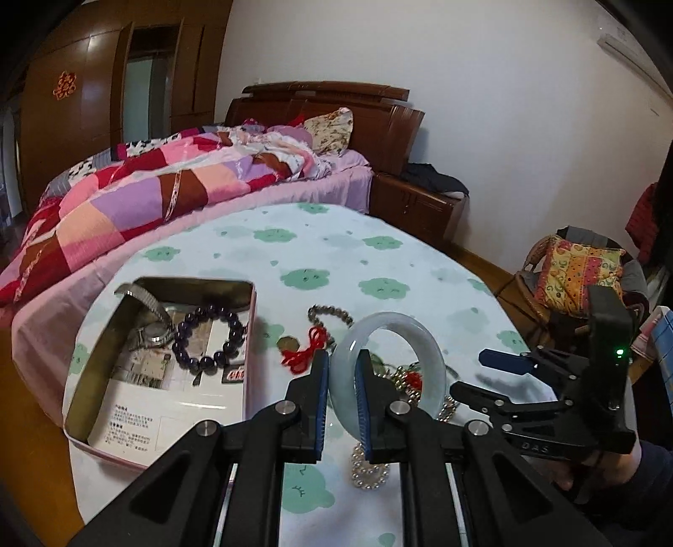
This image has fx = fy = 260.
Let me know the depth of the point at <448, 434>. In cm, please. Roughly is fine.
7 centimeters.
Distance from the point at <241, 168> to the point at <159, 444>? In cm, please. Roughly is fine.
109 centimeters.
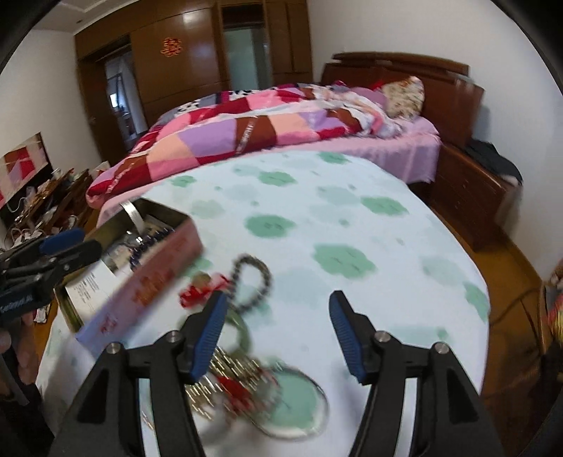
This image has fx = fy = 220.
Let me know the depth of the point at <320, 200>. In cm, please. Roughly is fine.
31 centimeters.
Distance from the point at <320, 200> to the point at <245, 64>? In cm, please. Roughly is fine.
399 centimeters.
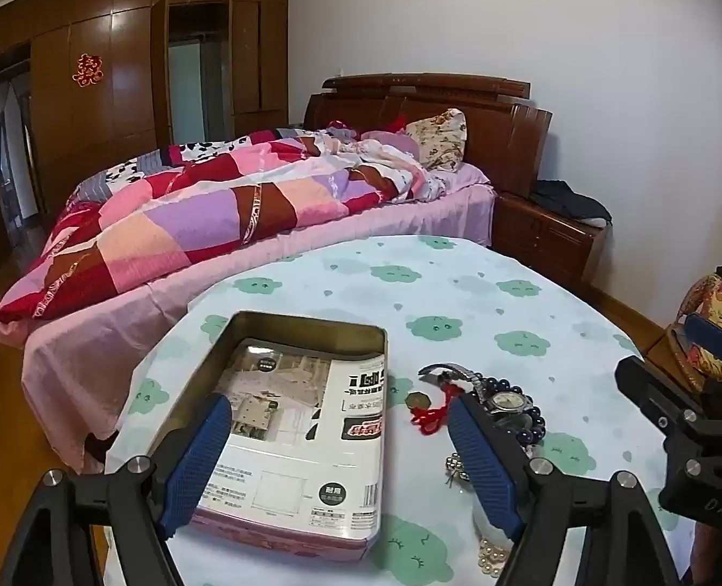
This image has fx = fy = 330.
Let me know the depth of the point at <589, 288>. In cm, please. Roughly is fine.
152 centimeters.
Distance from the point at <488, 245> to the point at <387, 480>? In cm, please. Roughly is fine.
154 centimeters.
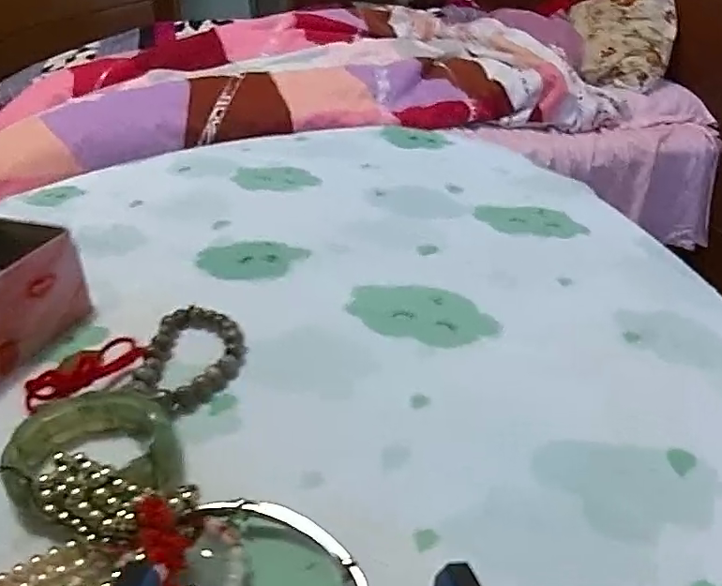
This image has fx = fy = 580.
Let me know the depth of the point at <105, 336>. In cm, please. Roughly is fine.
26 centimeters.
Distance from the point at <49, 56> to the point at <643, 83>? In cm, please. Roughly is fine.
293 centimeters.
